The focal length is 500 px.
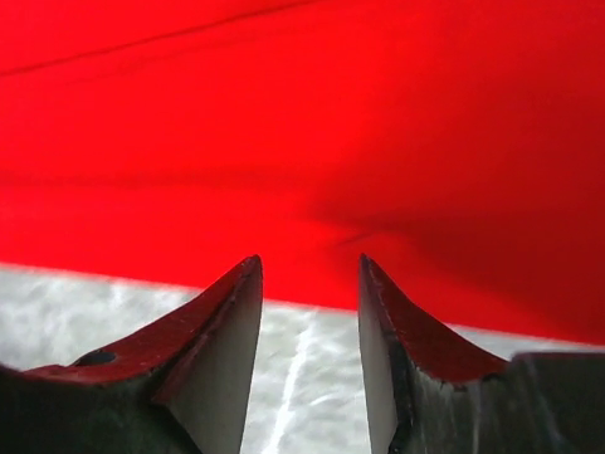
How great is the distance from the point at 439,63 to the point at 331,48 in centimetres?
3.1

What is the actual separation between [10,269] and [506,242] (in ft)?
0.974

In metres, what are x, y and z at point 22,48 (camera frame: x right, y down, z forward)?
(-0.113, -0.072, 0.201)

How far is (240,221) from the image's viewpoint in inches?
7.45

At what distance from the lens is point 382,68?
133 mm

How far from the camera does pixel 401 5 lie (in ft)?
0.404

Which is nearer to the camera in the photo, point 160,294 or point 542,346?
point 542,346

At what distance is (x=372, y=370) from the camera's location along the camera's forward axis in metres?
0.105

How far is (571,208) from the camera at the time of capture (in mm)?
127

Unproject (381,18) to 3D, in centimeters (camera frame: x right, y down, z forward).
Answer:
(2.1, -5.5, 12.7)

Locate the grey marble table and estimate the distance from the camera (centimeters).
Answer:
[14,299], 33.3 centimeters

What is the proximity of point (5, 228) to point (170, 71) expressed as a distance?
0.160 metres

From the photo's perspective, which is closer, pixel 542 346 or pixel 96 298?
pixel 542 346

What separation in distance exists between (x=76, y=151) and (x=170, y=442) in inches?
6.93

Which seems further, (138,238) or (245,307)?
(138,238)

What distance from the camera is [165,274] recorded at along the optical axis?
0.231m

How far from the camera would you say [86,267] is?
0.841 feet

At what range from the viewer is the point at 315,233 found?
0.175 m
